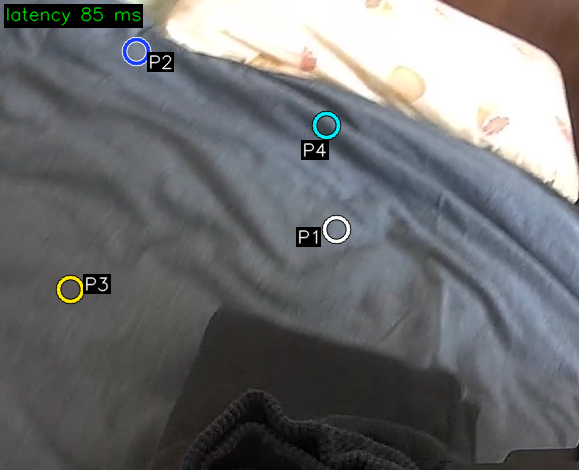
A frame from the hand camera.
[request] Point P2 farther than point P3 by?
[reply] About 27.6cm further away.
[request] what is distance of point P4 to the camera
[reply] The depth is 55.6cm.
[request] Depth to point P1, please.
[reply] 45.8cm.
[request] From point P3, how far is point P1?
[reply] That's roughly 23.7cm.
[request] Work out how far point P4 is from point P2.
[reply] Roughly 25.4cm in a straight line.
